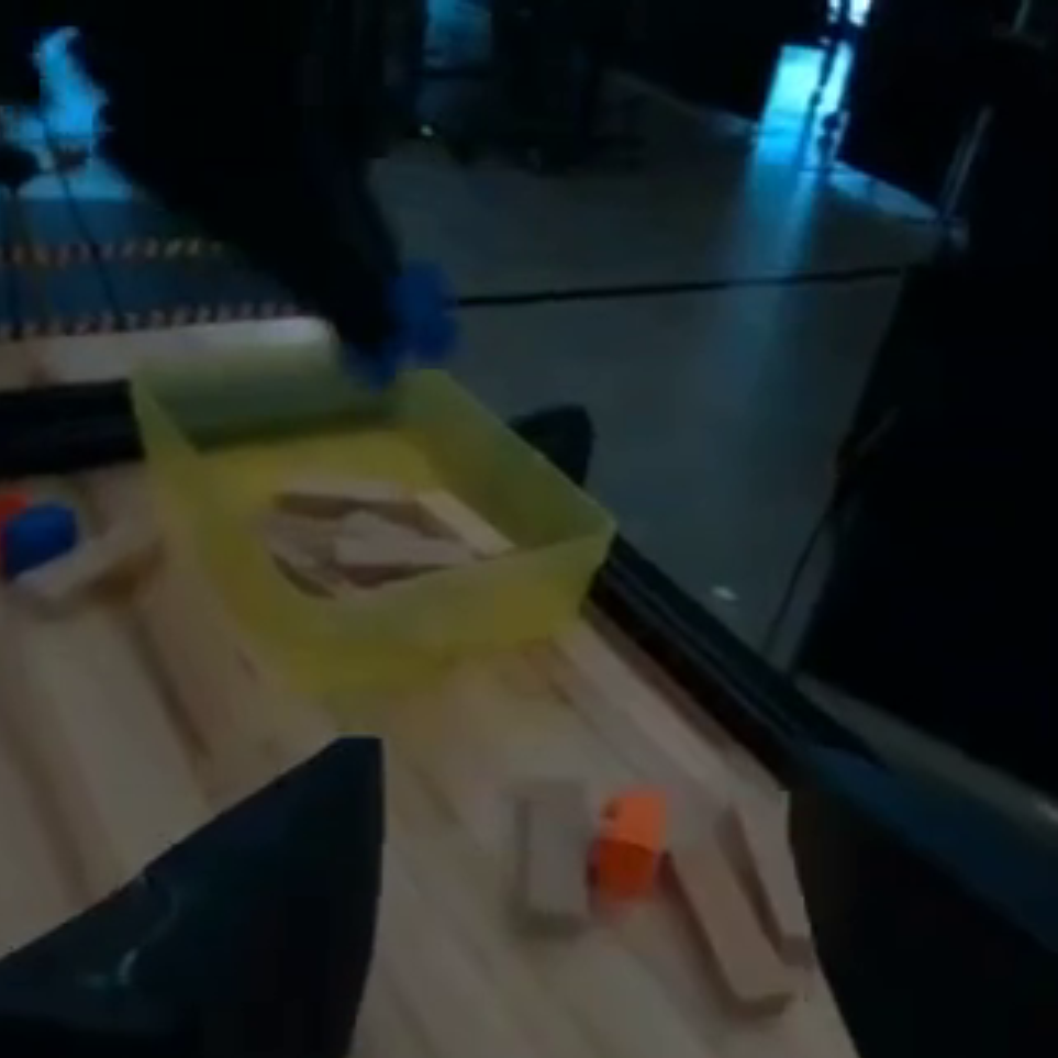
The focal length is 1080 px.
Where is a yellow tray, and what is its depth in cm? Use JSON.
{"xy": [258, 416], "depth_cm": 69.6}
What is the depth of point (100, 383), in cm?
69.8
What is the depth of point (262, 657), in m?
0.537
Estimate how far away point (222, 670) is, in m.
0.523
